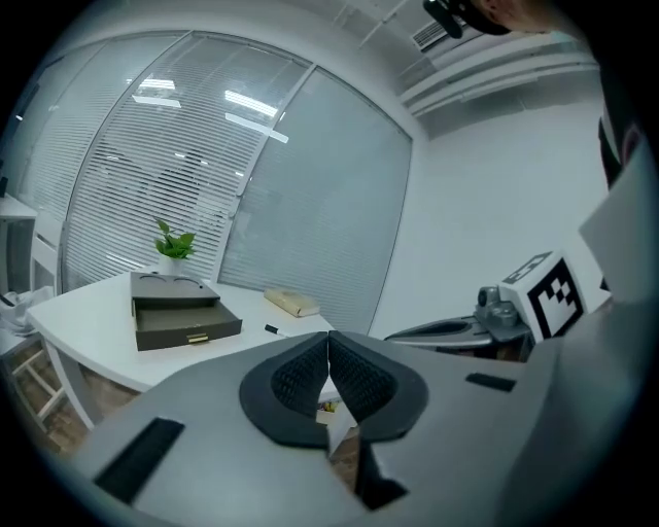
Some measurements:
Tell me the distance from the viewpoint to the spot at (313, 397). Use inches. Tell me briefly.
In camera coordinates, the spot at (313, 397) has a depth of 3.2 inches.
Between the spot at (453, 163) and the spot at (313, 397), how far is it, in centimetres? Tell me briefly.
distance from the spot at (313, 397) to the spot at (453, 163) is roughly 186.8 centimetres
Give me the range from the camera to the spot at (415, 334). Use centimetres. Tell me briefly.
In camera coordinates, the spot at (415, 334) has a depth of 15.7 centimetres.
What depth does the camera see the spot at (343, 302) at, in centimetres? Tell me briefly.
The distance between the lens and the spot at (343, 302) is 101.0 centimetres.
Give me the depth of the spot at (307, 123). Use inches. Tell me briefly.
From where the picture was taken, the spot at (307, 123) is about 29.4 inches away.
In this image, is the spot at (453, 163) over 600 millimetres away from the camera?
yes
